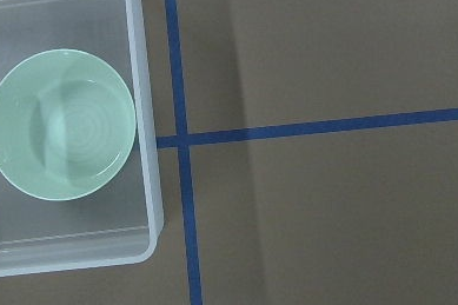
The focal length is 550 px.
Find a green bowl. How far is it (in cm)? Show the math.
Position in the image: (61, 120)
Edges: (61, 50), (61, 199)
Size in the image = 199 - 50 = 149 px
True size: about 12.1 cm
Depth = focal length * true size / size in the image = 550 * 12.1 / 149 = 44.7 cm
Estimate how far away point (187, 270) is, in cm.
45.9
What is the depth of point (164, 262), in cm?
46.1
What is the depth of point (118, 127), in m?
0.476
